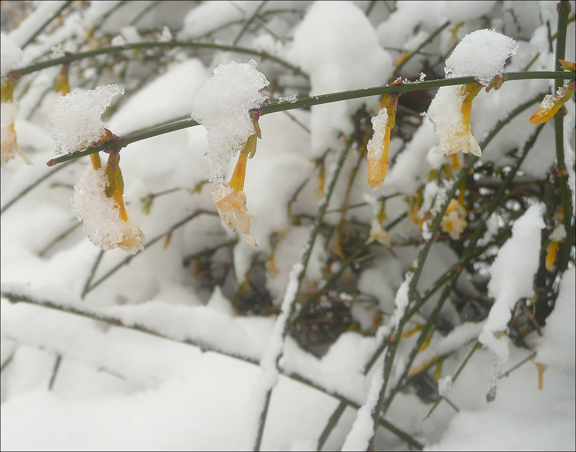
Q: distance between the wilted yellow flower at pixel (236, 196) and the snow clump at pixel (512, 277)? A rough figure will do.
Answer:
About 101 mm, straight-line.
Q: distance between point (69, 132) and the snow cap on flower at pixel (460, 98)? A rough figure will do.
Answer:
About 84 mm, straight-line.
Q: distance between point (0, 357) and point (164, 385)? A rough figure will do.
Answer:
About 80 mm, straight-line.
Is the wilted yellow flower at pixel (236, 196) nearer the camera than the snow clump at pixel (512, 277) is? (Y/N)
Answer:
Y.
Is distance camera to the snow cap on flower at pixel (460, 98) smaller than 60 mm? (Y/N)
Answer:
N.
